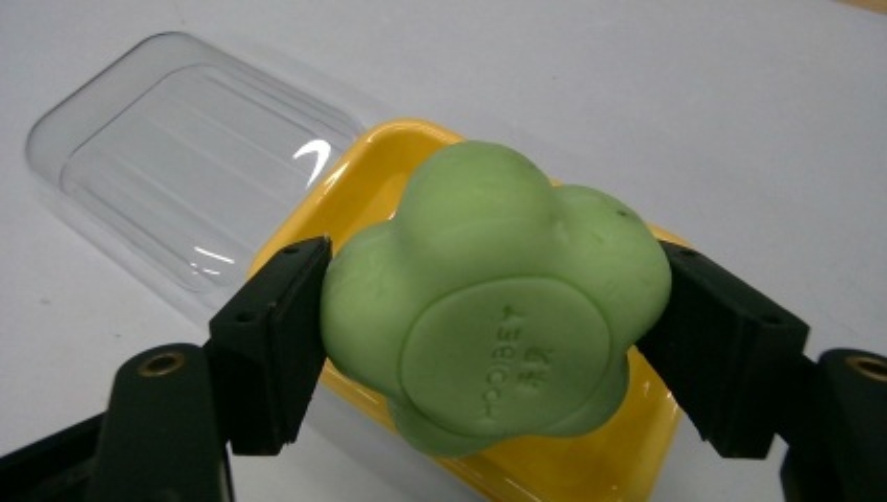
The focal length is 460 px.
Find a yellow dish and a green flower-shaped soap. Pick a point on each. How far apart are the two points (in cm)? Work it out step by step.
Yellow dish: pixel (599, 465), depth ≈ 12.9 cm
Green flower-shaped soap: pixel (496, 293), depth ≈ 6.8 cm
Difference in the image plane ≈ 6.6 cm
Depth difference = 12.9 - 6.8 = 6.1 cm
Straight-line distance = √(difference in the image plane² + depth difference²) = √(6.6² + 6.1²) = 9.0 cm
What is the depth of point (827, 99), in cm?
20.9
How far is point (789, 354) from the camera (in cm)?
6.6
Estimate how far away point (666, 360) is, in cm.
8.4
